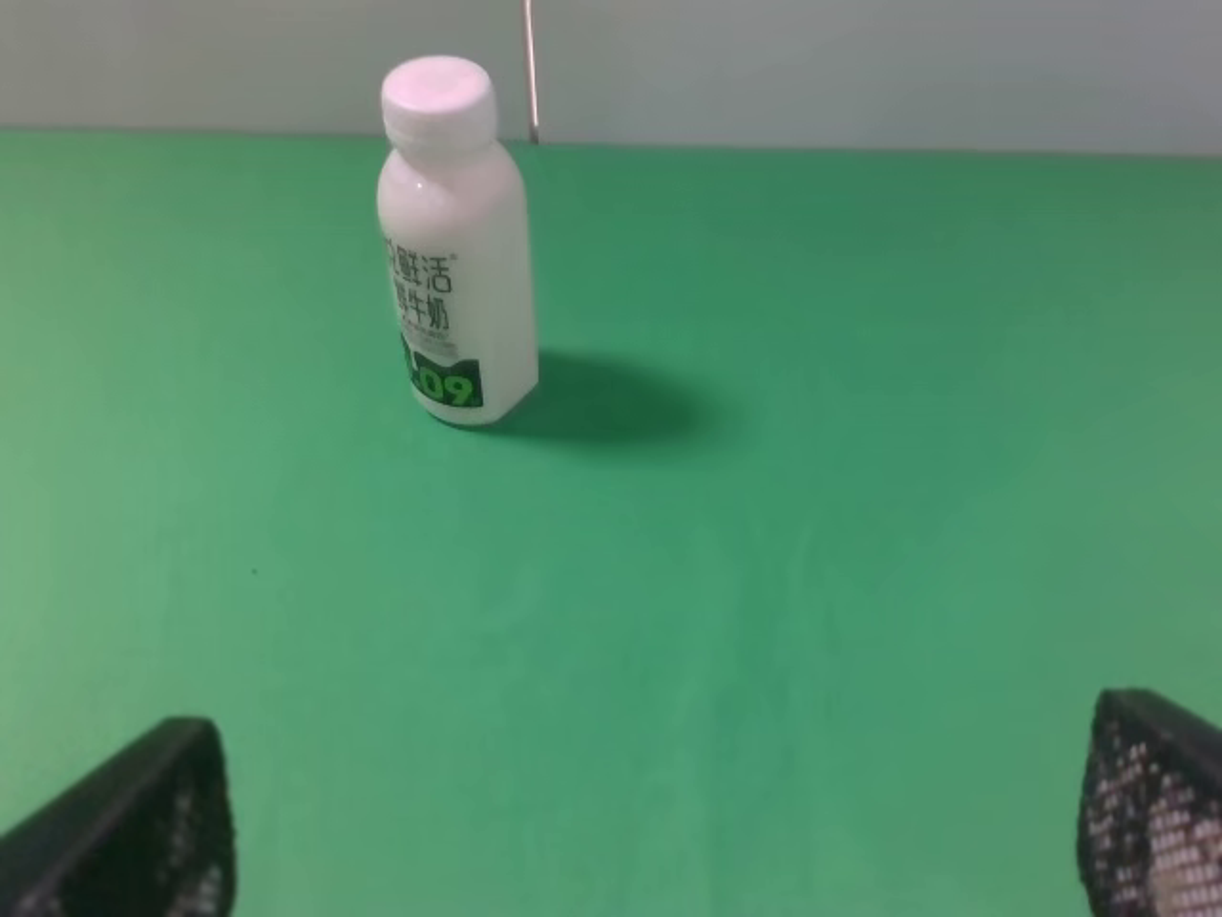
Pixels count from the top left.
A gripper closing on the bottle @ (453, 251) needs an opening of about 5.5 cm.
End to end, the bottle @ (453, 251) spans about 15.5 cm.
